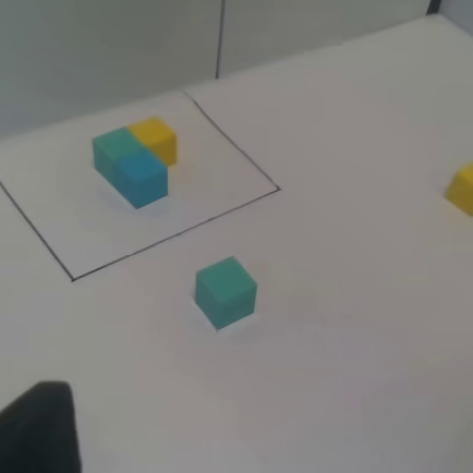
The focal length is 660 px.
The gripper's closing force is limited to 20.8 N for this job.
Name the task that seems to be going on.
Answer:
Arranging colored cubes
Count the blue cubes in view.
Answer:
One
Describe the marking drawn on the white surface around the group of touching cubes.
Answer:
Thin dark straight lines form a box-like outline on the white surface.
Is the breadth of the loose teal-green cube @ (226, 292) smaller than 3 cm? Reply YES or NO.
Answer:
NO
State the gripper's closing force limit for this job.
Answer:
The gripper's closing force limit is 20.8 N.
